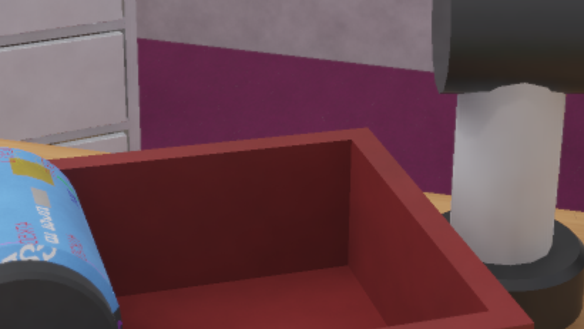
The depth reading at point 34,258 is 0.480 meters.
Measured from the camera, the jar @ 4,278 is 0.463 meters away.
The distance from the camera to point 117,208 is 0.633 meters.
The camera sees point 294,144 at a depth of 0.646 meters.
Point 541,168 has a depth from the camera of 0.600 meters.
